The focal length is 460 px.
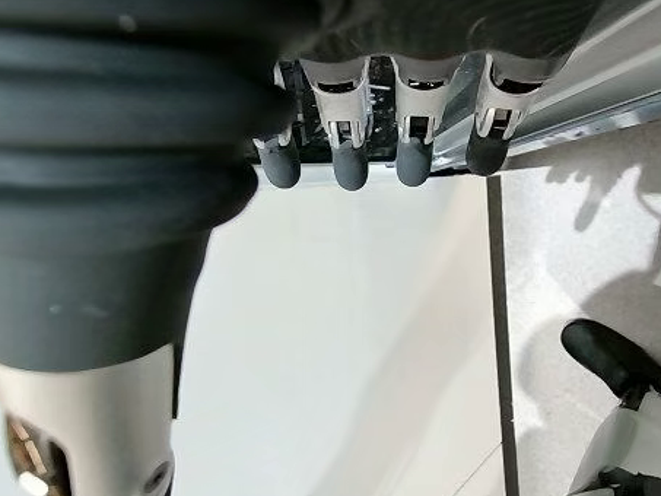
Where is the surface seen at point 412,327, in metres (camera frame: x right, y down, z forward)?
(0.090, 0.088, 0.501)

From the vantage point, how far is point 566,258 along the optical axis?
656 millimetres

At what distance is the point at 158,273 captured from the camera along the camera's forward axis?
2.12 inches

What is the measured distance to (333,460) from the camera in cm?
38.9

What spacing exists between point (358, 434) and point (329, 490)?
5.9 cm

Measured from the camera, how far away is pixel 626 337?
1.997ft

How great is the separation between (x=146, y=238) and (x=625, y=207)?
0.686 m

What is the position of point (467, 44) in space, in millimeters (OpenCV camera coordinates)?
(23, -34, 82)

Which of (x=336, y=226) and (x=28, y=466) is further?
(x=336, y=226)

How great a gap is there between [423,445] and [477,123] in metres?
0.445

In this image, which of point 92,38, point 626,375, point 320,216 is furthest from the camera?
point 626,375

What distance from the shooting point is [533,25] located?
77 mm

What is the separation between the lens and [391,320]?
18.58 inches

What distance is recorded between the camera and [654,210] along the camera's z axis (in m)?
0.580

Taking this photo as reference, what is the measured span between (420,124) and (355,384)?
316 mm

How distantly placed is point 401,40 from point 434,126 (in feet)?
0.264

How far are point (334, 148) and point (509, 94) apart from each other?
0.066 meters

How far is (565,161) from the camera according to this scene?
65.1cm

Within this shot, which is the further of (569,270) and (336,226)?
(569,270)

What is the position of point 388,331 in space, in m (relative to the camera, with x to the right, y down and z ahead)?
(0.060, 0.086, 0.466)

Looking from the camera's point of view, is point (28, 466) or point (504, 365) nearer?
point (28, 466)

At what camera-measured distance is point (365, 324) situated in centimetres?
43.9

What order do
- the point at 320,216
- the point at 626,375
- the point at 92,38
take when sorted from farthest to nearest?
the point at 626,375 > the point at 320,216 > the point at 92,38
